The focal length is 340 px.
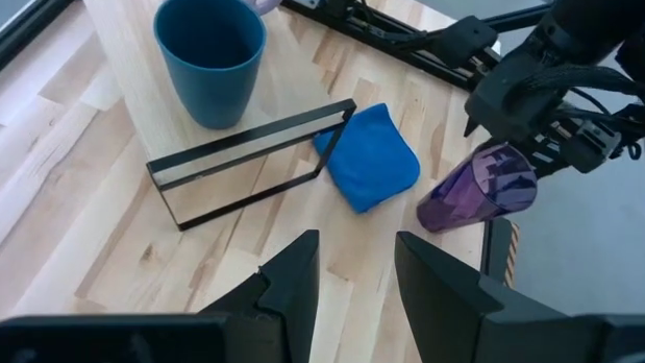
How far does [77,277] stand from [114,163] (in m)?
0.144

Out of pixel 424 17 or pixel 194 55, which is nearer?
pixel 194 55

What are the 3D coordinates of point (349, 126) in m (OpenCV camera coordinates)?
(0.043, -0.087, 0.538)

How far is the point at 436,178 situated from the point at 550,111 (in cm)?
28.9

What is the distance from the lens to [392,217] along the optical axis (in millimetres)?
509

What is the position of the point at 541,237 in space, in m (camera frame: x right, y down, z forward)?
(1.074, 0.274, 1.621)

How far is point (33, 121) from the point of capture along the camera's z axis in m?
0.430

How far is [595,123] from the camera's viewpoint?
0.296 metres

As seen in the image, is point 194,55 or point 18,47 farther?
point 18,47

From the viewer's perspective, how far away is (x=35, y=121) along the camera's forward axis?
431mm

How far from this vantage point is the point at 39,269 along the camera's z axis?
37.1 cm

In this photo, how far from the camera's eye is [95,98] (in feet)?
1.512

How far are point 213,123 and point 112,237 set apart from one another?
0.211 meters

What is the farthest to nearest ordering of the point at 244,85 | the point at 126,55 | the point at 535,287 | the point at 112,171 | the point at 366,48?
the point at 535,287, the point at 366,48, the point at 112,171, the point at 126,55, the point at 244,85

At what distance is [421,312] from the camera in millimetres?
83

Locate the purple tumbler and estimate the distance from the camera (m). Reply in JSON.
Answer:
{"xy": [480, 190], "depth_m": 0.387}

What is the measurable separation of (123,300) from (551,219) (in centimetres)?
190.5

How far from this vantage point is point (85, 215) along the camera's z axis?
0.404 meters
